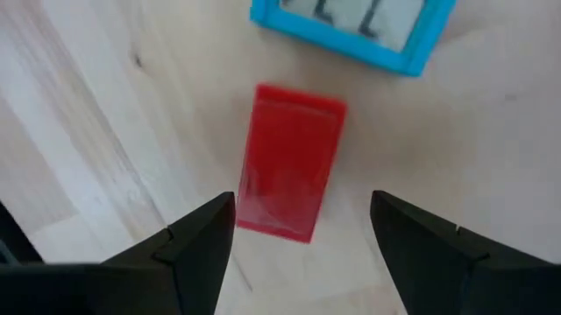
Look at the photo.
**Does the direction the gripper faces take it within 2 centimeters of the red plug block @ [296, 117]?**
no

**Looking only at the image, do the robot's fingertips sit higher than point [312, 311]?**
yes

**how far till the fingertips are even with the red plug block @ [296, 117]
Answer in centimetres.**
0.7

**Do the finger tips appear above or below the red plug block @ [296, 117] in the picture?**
below

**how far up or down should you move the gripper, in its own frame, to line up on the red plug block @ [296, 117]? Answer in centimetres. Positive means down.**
-3.2

